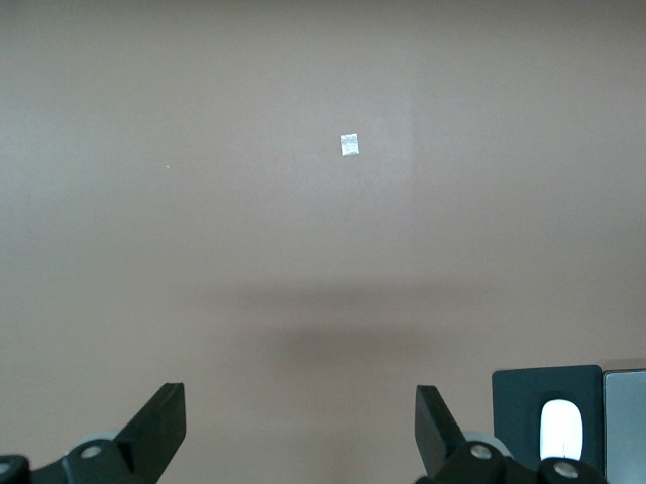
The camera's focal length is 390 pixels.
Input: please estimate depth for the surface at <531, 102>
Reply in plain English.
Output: Somewhere near 546 millimetres.
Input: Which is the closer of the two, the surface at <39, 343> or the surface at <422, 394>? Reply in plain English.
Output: The nearer one is the surface at <422, 394>.
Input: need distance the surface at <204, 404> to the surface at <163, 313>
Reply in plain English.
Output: I'd say 164 millimetres.
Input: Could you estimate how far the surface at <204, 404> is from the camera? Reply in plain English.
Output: It's 632 millimetres away.
